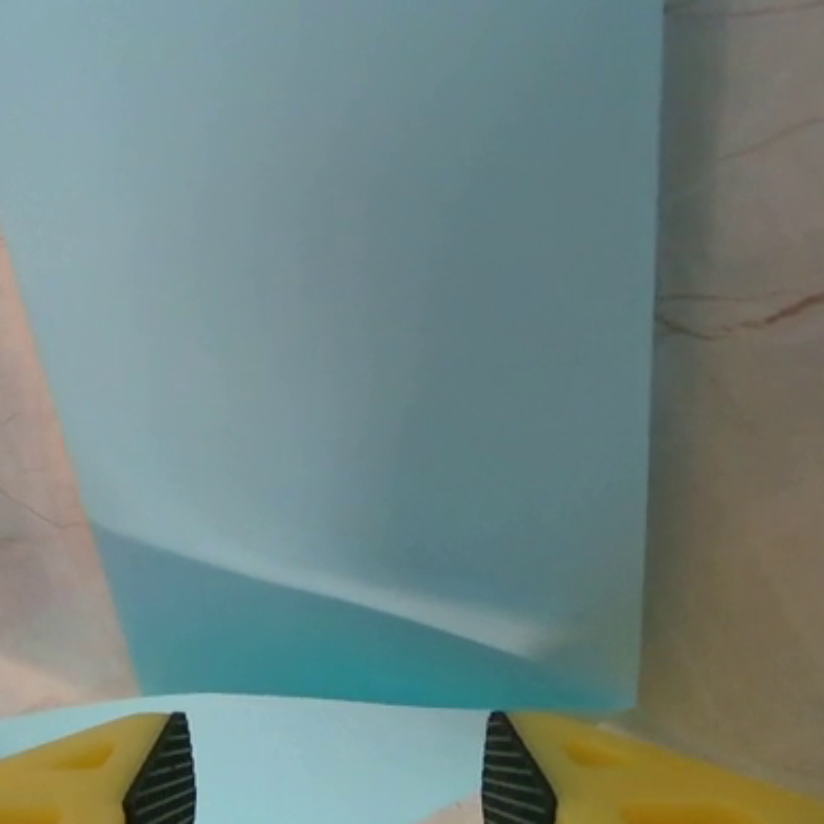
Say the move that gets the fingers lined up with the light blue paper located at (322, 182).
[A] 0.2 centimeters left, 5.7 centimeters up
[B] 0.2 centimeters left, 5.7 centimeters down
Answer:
[A]
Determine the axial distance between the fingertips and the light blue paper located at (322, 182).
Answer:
2.9 centimeters
